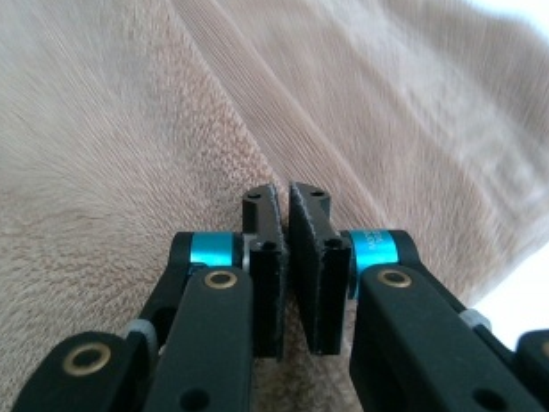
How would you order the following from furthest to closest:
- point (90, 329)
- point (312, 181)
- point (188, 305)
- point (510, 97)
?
point (510, 97)
point (312, 181)
point (90, 329)
point (188, 305)

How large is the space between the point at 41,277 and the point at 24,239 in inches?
0.74

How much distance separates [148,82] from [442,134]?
14.4 cm

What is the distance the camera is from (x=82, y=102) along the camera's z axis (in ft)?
0.538

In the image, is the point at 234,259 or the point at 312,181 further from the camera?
the point at 312,181

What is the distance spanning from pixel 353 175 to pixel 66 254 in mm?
117

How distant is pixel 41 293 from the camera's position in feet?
0.367

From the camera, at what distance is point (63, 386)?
0.048 metres

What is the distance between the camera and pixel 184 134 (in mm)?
156

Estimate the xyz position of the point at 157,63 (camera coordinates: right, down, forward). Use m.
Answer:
(-0.053, -0.064, 0.170)

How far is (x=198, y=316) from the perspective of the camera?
0.060m

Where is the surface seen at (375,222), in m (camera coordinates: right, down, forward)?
(0.039, 0.006, 0.154)

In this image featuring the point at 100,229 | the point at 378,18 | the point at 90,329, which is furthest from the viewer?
the point at 378,18

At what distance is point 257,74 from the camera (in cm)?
18.5

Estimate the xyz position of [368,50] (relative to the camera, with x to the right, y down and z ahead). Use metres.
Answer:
(0.053, -0.089, 0.225)

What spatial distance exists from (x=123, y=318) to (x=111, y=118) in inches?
3.60

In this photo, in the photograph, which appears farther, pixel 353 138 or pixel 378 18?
pixel 378 18

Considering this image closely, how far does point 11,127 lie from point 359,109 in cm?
16.2

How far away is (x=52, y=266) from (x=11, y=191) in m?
0.043

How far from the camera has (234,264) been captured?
81 millimetres

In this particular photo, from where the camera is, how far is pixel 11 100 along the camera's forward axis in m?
0.162

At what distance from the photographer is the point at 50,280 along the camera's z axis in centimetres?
11.5

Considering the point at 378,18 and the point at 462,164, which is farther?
the point at 378,18
